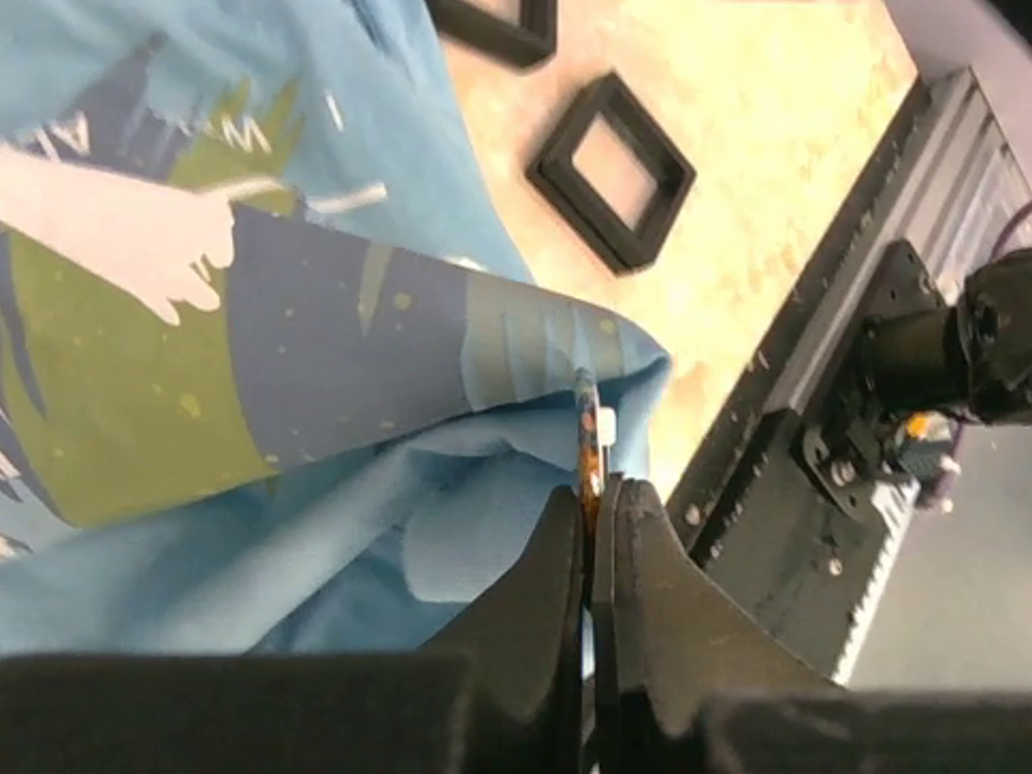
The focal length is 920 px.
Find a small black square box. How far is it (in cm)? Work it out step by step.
Location: (627, 246)
Endpoints: (563, 116), (669, 233)
Apparent span = sqrt((669 - 563)^2 + (233 - 116)^2) = 158 px
True span: about 7.5 cm
Depth = focal length * true span / apparent span = 920 * 7.5 / 158 = 43.7 cm
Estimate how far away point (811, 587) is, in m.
0.51
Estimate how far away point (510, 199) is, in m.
0.41
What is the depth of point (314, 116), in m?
0.34
